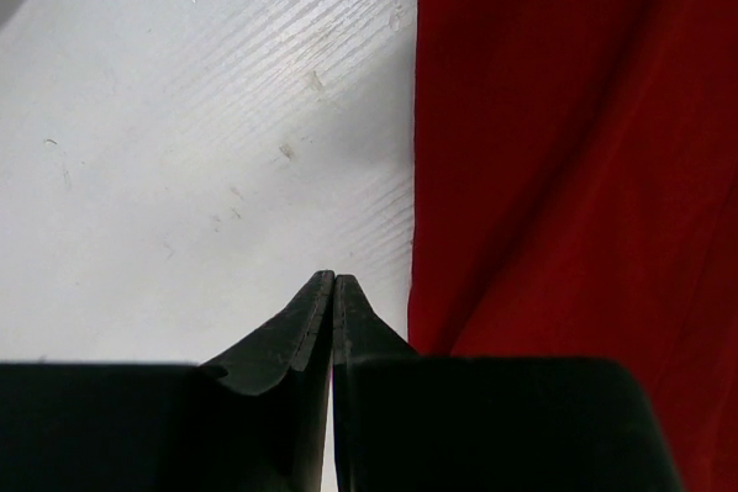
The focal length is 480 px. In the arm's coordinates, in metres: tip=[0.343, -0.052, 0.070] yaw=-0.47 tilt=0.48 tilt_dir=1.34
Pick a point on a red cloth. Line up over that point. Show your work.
Red cloth: pixel (584, 68)
Spot straight below the gripper: (356, 217)
Gap right in the picture ≈ 0.075 m
Gap up in the picture ≈ 0.060 m
Picture right, in the arm's axes = (cos(yaw), sin(yaw)) = (cos(-0.47), sin(-0.47)) = (0.892, -0.453)
Picture up, in the arm's axes = (-sin(yaw), cos(yaw)) = (0.453, 0.892)
Move = gap right × picture right + gap up × picture up = 0.075 × (0.892, -0.453) + 0.060 × (0.453, 0.892) = (0.094, 0.020) m
New position = tip + move = (0.343, -0.052) + (0.094, 0.020) = (0.437, -0.032) m
Length of the move = √(0.094² + 0.020²) = 0.096 m
Lined up already (within 0.02 m)? 0.096 ≥ 0.02, so no
